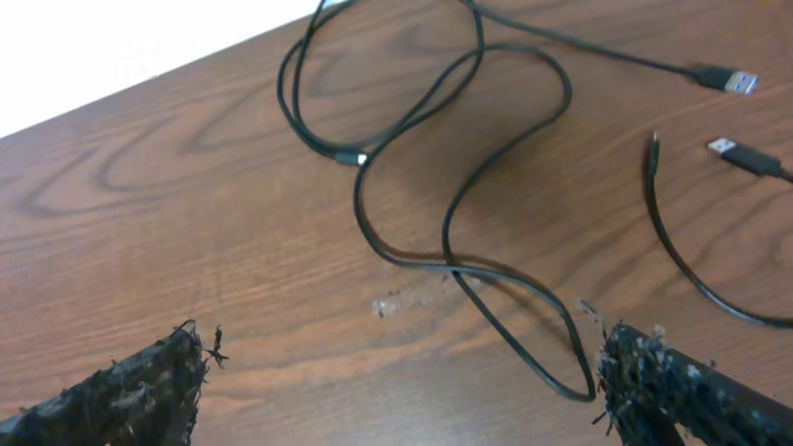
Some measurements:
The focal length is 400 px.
Operator: Right or left: which way to slide the gripper toward the small plug at (745, 157)?
A. left B. right
Robot: B
Operator: Ignoring left-right and up-down, how far ahead of the fingers along the gripper's pointing direction is the small plug at (745, 157)?
A. 105 mm B. 33 mm C. 188 mm D. 59 mm
Robot: C
